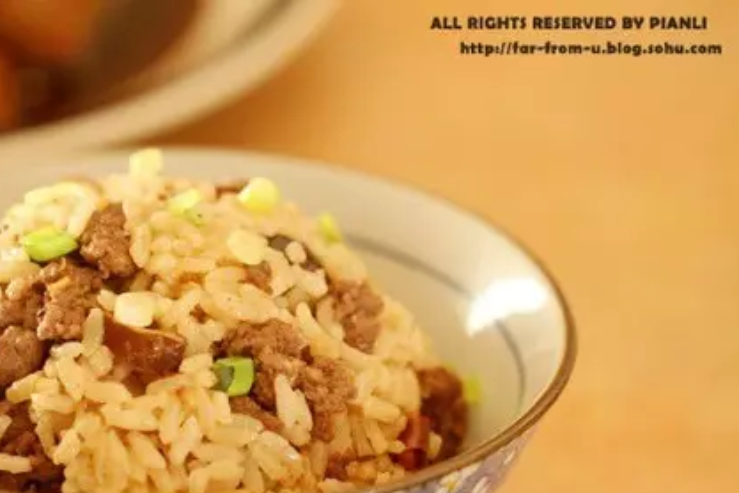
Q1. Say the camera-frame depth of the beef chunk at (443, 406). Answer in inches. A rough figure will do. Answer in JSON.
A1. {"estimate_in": 14}

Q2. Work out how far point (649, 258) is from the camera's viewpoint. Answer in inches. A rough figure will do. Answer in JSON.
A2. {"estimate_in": 19}

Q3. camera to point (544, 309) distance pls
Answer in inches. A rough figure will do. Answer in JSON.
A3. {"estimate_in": 14}

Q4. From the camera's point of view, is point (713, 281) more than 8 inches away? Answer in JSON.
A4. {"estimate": true}

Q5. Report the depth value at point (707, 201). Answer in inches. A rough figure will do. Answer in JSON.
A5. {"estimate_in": 21}

